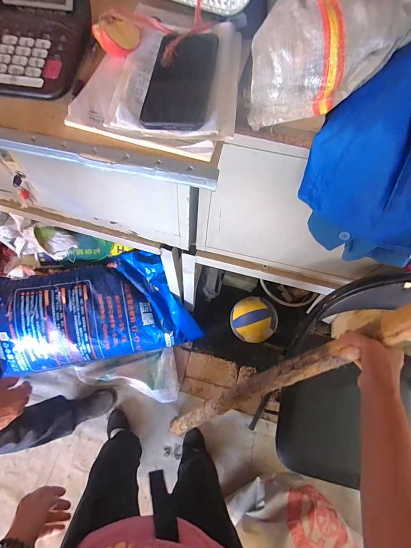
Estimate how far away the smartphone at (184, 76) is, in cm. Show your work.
Edge pixels: (192, 33), (173, 131)
Actual span across the line of sight ~ 12.6 cm
Span in pixels = sqrt((192 - 173)**2 + (131 - 33)**2) = 100 px
Focal length ~ 280 px
Depth = focal length * actual span / span in pixels = 280 * 12.6 / 100 = 35.3 cm
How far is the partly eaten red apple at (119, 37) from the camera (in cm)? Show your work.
Edge pixels: (99, 16), (136, 48)
Actual span across the line of sight ~ 6.5 cm
Span in pixels = sqrt((136 - 99)**2 + (48 - 16)**2) = 49 px
Depth = focal length * actual span / span in pixels = 280 * 6.5 / 49 = 37.1 cm
